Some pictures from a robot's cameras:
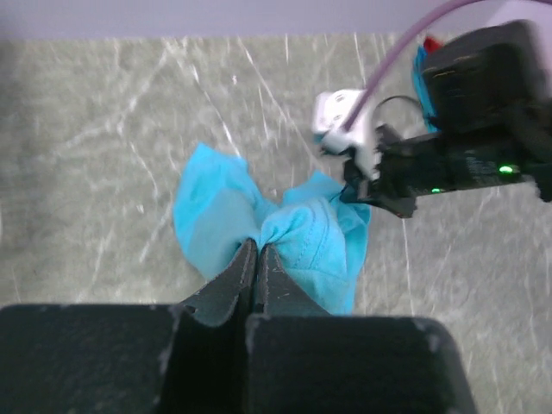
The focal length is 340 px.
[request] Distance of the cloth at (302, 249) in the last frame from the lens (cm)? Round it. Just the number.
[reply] 15
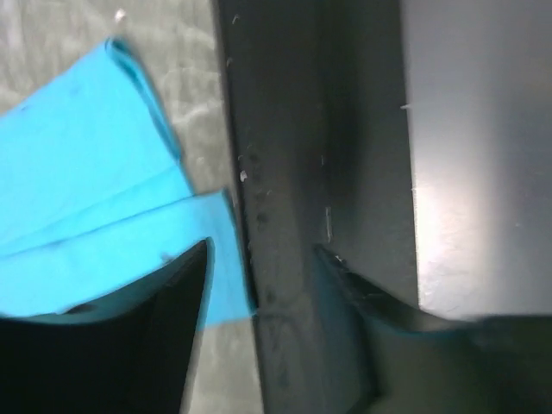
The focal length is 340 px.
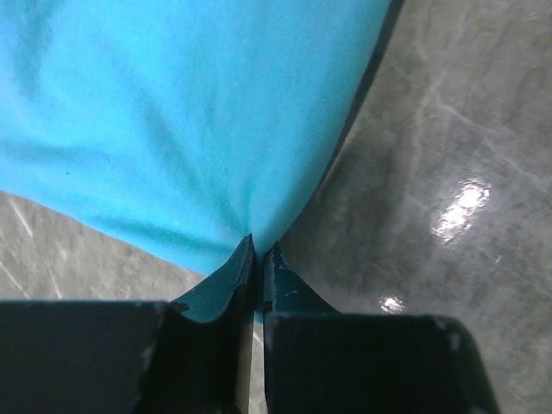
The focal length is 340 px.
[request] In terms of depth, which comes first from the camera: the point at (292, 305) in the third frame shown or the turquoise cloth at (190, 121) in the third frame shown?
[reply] point at (292, 305) in the third frame shown
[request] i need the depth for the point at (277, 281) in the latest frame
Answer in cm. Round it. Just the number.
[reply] 10
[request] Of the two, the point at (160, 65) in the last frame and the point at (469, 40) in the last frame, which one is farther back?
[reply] point at (160, 65) in the last frame
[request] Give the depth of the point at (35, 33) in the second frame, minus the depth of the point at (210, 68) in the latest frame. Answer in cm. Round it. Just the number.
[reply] 13
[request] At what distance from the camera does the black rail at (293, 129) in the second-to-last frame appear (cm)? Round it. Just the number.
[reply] 23
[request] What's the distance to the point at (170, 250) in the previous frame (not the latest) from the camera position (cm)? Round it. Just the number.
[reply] 27
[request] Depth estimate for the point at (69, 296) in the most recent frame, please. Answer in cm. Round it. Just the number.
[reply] 21
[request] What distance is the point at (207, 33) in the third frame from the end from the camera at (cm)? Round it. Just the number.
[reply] 54
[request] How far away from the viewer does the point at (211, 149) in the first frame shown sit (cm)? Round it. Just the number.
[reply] 47
